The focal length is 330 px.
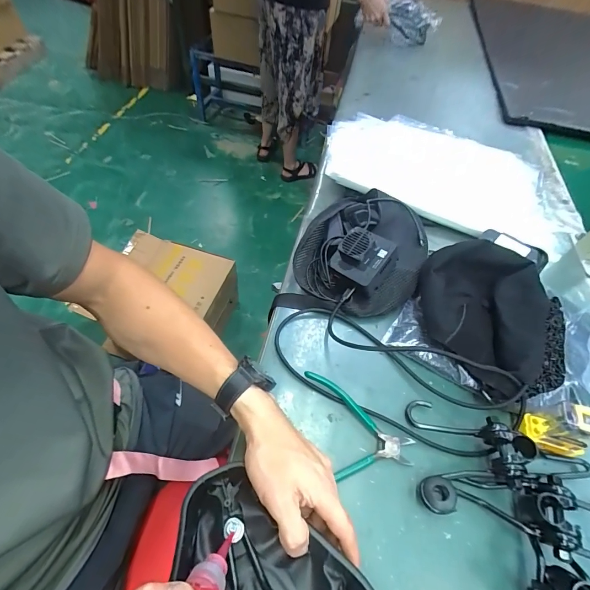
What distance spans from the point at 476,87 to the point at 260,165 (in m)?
1.115

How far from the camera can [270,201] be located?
1.674 metres

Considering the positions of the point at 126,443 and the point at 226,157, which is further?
the point at 226,157

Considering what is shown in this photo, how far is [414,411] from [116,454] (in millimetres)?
378

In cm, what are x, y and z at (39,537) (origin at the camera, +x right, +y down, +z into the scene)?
(-25.1, 23.8, 32.1)

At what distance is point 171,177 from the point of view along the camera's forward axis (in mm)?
1714

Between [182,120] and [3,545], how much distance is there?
2120mm

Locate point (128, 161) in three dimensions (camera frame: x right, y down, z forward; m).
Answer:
(-0.897, -0.719, 1.760)

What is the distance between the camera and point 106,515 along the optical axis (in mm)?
412

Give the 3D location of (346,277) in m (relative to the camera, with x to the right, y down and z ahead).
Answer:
(0.074, -0.025, 0.475)

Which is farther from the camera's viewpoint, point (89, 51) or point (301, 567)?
point (89, 51)

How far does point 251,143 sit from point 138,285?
1788 millimetres

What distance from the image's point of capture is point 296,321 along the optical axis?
47.4cm

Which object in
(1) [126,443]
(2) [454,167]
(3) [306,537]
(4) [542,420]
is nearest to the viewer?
(3) [306,537]

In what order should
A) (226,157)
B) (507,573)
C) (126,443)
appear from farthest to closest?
(226,157) → (126,443) → (507,573)

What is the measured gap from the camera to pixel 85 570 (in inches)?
15.41

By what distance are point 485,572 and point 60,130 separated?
8.210 ft

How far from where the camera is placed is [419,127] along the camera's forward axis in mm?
814

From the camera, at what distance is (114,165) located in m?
1.735

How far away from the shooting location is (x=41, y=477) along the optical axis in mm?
307

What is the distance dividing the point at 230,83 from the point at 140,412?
2.162 meters

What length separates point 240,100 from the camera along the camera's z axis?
1.905m

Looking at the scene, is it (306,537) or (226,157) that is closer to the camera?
(306,537)
